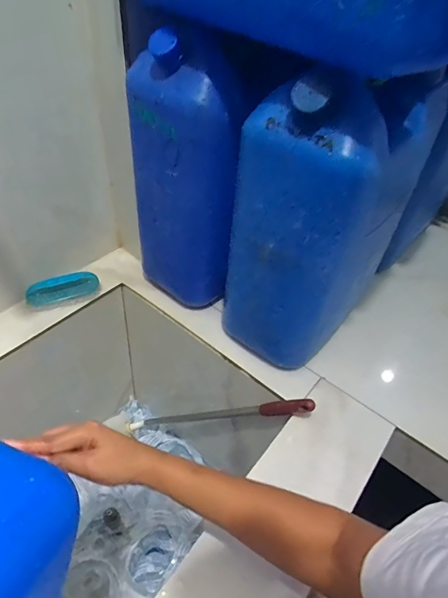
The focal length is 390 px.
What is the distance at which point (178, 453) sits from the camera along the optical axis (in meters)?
0.91

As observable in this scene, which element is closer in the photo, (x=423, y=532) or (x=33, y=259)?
(x=423, y=532)

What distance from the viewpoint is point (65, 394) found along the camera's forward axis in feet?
2.91

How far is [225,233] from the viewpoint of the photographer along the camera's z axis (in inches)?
21.83

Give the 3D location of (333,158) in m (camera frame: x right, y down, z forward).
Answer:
(0.108, -0.138, 0.381)

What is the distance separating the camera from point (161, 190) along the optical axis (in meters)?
0.57

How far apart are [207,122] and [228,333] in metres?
0.34

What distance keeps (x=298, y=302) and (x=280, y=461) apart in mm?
243

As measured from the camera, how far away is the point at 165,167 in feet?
1.75

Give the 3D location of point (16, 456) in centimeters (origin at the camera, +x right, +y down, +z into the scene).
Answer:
(-16.3, 12.4, 30.4)

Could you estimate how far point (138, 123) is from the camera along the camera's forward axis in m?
0.52

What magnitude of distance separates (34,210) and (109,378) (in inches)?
17.03

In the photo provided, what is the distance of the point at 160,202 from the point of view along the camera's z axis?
583 mm

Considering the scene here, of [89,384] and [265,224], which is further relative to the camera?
[89,384]

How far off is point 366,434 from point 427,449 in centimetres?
9.2

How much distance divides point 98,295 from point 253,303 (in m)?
0.32

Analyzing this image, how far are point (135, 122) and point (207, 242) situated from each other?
19.2 cm

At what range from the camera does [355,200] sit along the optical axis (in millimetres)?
422

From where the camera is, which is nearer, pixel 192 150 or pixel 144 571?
pixel 192 150

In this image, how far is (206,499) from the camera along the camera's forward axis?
15.14 inches

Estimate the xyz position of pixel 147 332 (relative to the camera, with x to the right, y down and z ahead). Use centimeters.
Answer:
(-16.6, 7.2, 84.3)

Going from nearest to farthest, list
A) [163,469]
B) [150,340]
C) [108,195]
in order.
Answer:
[163,469]
[108,195]
[150,340]

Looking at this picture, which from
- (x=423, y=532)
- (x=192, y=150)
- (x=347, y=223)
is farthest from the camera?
(x=192, y=150)
